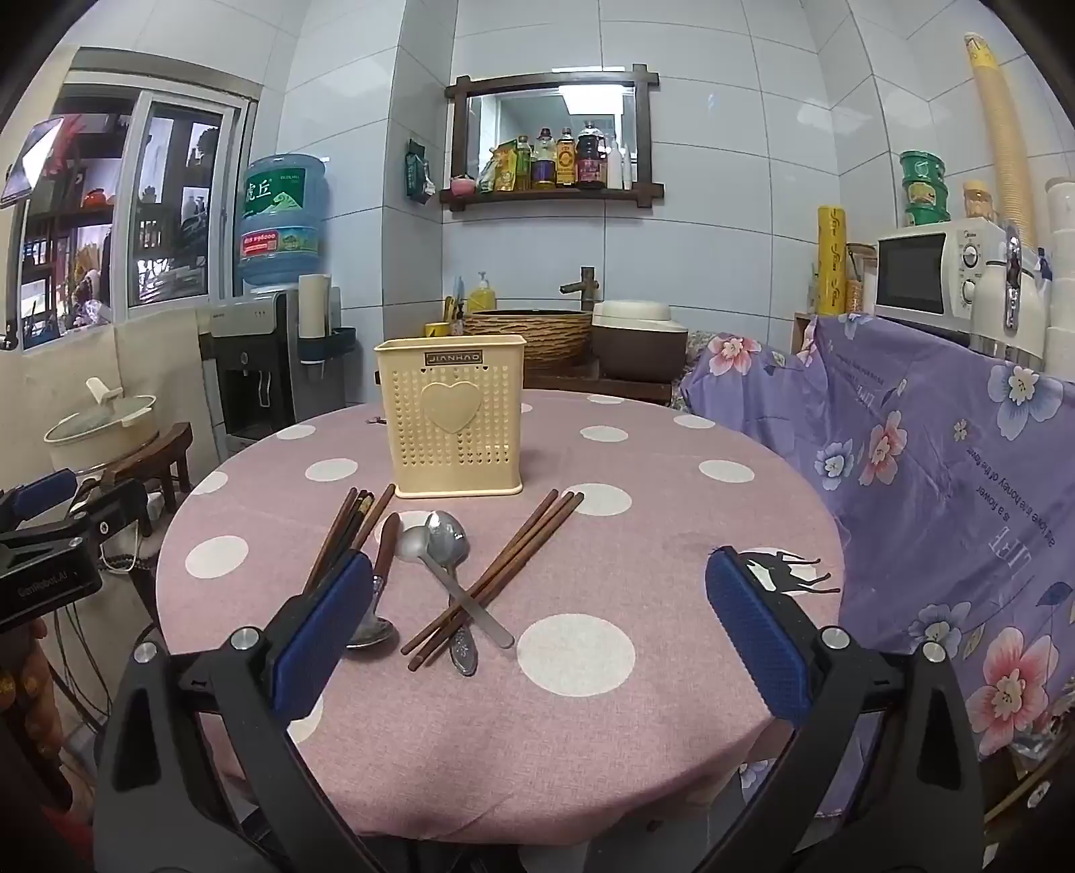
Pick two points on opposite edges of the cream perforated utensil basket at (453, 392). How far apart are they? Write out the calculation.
Physical size ≈ 13.2 cm
Edges: (385, 418), (520, 414)
Apparent size = √((520 - 385)² + (418 - 414)²) = 135 px
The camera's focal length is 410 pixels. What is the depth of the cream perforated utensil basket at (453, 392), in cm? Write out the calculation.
Depth = focal length × physical size / apparent size = 410 × 13.2 / 135 = 40.1 cm
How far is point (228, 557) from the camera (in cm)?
28.3
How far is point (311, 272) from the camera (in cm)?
102.7
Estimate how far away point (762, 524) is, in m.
0.35
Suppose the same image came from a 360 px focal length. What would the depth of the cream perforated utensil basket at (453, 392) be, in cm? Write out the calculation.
Depth = focal length × physical size / apparent size = 360 × 13.2 / 135 = 35.2 cm
